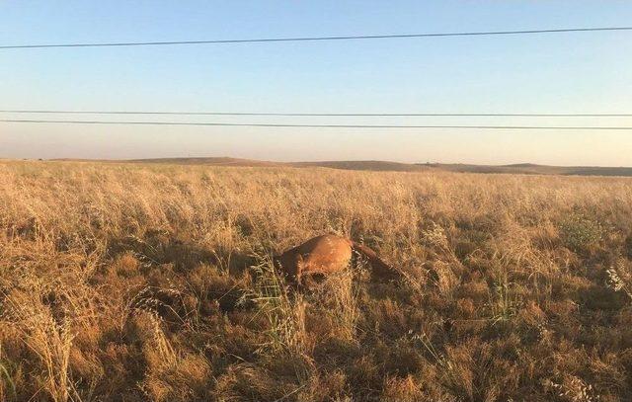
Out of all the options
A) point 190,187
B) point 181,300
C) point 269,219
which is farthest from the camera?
point 190,187

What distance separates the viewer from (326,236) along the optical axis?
5016 mm

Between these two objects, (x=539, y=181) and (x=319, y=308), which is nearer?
(x=319, y=308)

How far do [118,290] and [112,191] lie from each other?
226 inches

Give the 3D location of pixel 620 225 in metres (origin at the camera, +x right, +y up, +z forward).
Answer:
(5.19, -0.42, 7.16)

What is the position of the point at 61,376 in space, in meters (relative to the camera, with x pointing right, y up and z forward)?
(-1.81, -1.25, 2.99)

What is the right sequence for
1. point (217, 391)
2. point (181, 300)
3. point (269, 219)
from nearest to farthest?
point (217, 391) < point (181, 300) < point (269, 219)

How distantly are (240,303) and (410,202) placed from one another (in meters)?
5.72

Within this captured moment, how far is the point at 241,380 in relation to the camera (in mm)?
3023

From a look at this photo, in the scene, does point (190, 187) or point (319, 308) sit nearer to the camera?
point (319, 308)

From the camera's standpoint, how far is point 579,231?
636 cm

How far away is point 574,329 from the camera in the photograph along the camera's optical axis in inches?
143

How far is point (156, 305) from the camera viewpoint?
4.14m

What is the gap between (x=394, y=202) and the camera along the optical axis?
29.6ft

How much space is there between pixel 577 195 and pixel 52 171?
20216 millimetres

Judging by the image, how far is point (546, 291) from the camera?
4.38 m

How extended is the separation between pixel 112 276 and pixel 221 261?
1255mm

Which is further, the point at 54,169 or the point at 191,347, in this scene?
the point at 54,169

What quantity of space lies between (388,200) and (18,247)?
670 cm

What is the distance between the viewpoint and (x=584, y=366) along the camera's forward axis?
3.11 meters

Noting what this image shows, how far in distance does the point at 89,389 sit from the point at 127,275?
2.03 metres

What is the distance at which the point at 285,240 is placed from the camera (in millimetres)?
6086

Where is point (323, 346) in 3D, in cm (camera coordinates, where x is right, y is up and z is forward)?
(6, -120, 349)
